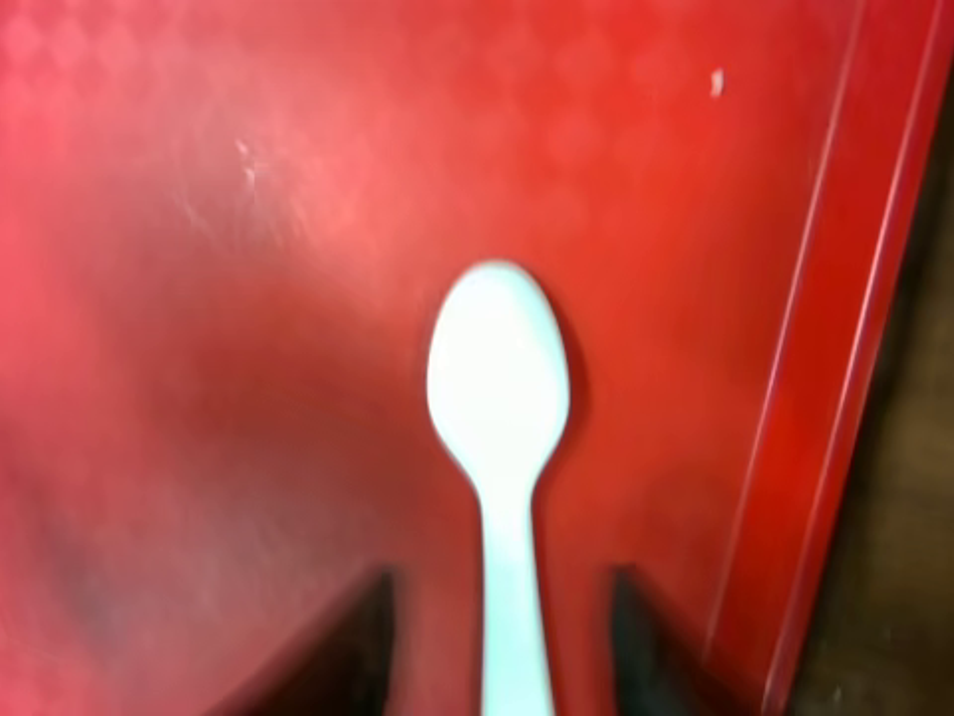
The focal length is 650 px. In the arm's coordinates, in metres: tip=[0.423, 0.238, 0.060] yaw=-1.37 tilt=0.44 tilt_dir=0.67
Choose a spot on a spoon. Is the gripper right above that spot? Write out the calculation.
Spoon: pixel (497, 384)
Where the gripper would land: (559, 488)
Error right in the image ≈ -0.013 m
Error up in the image ≈ 0.025 m
Image right, in the arm's axes = (cos(yaw), sin(yaw)) = (cos(-1.37), sin(-1.37)) = (0.199, -0.980)
Image up, in the arm's axes = (-sin(yaw), cos(yaw)) = (0.980, 0.199)
Move = error right × image right + error up × image up = -0.013 × (0.199, -0.980) + 0.025 × (0.980, 0.199) = (0.022, 0.018) m
Target = tip + move = (0.423, 0.238) + (0.022, 0.018) = (0.445, 0.256) m
Length of the move = √(0.022² + 0.018²) = 0.028 m
Lined up (within 0.02 m)? 0.028 ≥ 0.02, so no
